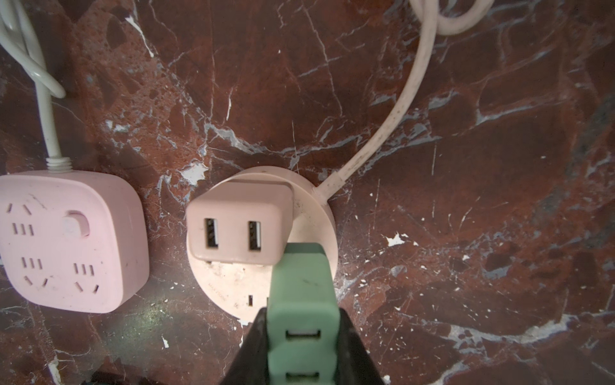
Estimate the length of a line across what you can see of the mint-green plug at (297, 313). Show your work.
Actual size: about 2.5 cm
Edge pixels: (266, 313), (340, 313)
Size in pixels = 340 - 266 = 74 px
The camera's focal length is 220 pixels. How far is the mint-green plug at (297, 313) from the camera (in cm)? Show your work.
Distance = focal length * actual size / size in pixels = 220 * 2.5 / 74 = 7.4 cm
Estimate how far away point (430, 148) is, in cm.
14.4
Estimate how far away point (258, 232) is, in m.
0.090
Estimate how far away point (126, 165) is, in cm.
16.7
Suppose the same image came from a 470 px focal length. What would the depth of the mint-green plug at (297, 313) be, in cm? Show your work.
Distance = focal length * actual size / size in pixels = 470 * 2.5 / 74 = 15.9 cm
